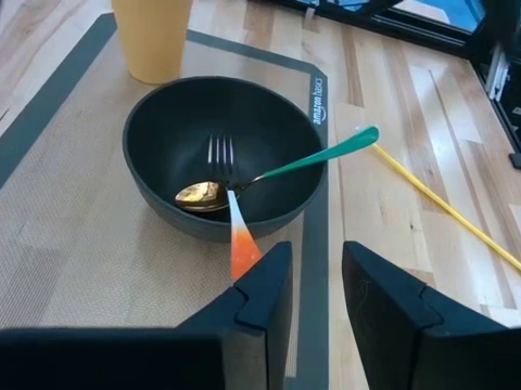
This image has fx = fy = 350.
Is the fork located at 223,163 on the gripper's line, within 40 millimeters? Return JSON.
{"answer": false}

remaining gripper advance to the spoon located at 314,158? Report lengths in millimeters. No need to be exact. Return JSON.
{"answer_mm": 176}

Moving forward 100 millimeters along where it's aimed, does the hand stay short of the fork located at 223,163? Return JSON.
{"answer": true}

